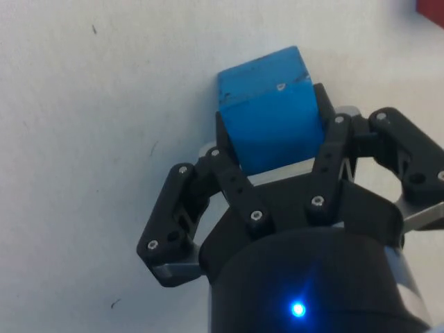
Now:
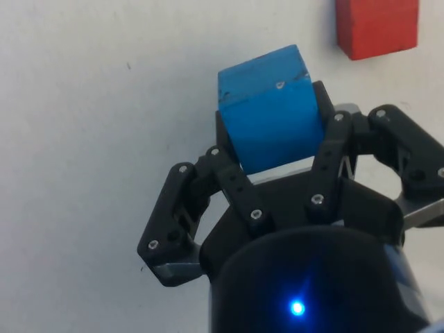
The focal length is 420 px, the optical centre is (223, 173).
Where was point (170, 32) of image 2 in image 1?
out of view
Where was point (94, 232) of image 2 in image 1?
[49, 260]
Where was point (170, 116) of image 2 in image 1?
[159, 108]
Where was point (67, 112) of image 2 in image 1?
[2, 97]
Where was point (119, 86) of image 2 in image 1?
[82, 61]
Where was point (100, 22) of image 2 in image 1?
out of view
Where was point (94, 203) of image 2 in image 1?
[47, 224]
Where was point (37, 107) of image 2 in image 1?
out of view
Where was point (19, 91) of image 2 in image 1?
out of view
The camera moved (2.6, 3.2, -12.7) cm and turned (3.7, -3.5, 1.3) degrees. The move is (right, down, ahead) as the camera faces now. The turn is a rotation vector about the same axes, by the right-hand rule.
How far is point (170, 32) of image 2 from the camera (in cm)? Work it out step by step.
Match in image 1: out of view, so can't triangulate
Estimated depth ≈ 36.4 cm
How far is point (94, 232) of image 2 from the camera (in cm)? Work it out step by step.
Match in image 1: (49, 260)
Lens distortion: small
Corrected for the turn = (49, 260) rotated by (-3.7, 3.5, -1.3) degrees = (78, 290)
Disparity in y = 290 - 232 = 58 px
Pixels from centre = 290 - 173 = 117 px
Depth = (focal length * move down - pixels from centre * move ahead) / disparity = (420 * 3.2 - 117 * (-12.7)) / 58 = (1344 - (-1485.9)) / 58 = 2829.9 / 58 = 48.8 cm
